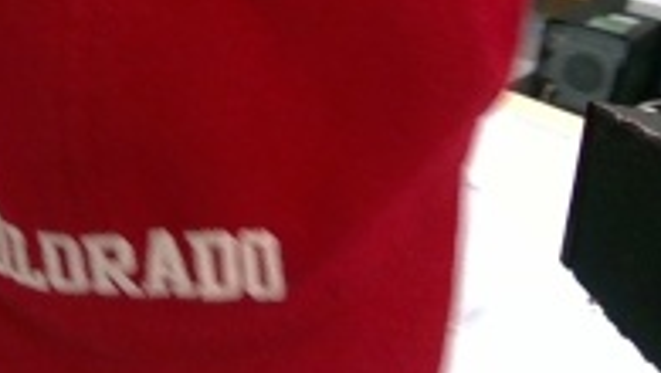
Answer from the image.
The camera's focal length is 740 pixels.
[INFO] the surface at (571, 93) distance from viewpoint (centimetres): 162.4
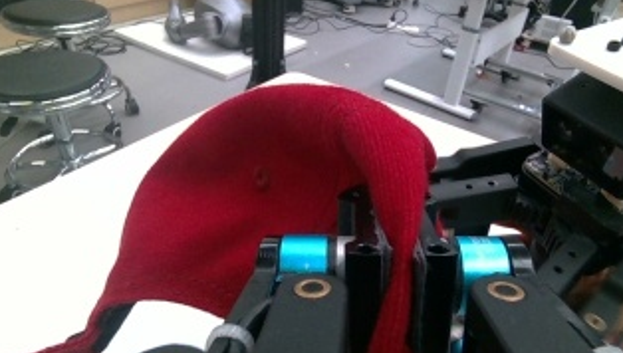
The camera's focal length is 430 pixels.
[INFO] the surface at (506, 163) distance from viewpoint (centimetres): 19.9
